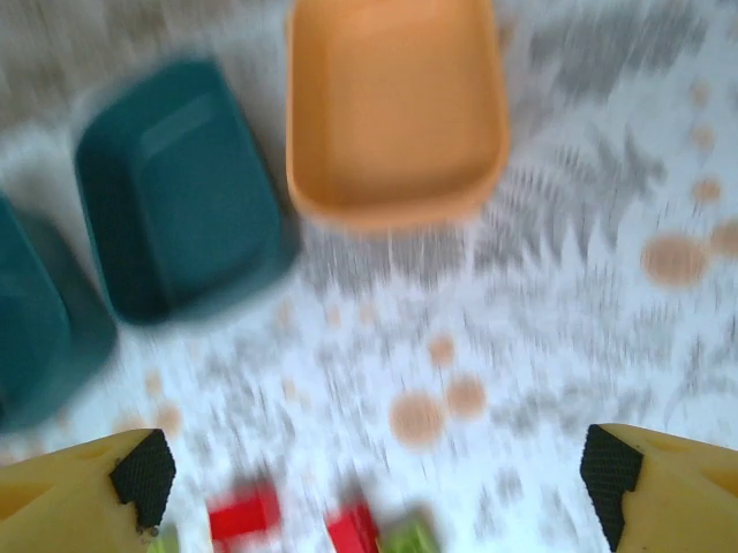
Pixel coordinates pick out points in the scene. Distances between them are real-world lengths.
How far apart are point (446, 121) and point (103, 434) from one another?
16.42 inches

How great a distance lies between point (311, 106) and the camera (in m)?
0.393

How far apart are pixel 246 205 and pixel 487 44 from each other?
0.246 metres

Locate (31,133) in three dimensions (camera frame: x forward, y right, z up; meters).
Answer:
(0.536, -0.410, 0.173)

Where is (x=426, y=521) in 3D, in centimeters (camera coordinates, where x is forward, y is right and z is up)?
(31.8, 3.8, -17.5)

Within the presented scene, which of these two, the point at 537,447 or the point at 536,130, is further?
the point at 536,130

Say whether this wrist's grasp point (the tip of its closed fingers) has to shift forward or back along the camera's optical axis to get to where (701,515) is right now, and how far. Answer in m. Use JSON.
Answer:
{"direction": "back", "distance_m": 0.031}

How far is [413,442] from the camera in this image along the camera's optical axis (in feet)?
1.094

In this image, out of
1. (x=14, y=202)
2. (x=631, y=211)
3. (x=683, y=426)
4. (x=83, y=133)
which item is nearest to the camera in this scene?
(x=683, y=426)

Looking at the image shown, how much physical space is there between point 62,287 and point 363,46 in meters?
0.349

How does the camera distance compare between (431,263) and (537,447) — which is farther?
(431,263)

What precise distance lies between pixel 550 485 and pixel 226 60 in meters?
0.496

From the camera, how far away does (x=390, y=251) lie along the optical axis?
1.230 ft

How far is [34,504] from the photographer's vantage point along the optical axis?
2.46 inches

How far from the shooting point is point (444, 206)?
303mm

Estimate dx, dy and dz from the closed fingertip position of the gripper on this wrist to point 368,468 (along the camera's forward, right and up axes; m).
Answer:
(0.244, -0.004, -0.109)

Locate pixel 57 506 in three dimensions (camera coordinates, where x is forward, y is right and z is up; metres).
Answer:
(0.062, -0.044, -0.032)

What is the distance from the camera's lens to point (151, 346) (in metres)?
0.416

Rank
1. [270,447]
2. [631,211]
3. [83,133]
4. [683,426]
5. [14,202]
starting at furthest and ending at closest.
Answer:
[14,202]
[83,133]
[270,447]
[631,211]
[683,426]

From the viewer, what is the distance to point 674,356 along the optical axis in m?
0.301

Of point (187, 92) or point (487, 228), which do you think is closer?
point (487, 228)

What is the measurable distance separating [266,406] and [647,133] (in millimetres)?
370

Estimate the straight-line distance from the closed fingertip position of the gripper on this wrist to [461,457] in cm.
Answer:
25.6

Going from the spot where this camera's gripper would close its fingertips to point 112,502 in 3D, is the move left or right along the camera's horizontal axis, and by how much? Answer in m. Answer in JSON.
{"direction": "left", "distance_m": 0.044}

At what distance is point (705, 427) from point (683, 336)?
5.9 cm

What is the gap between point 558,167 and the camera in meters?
0.354

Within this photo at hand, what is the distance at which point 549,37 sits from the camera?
0.382 m
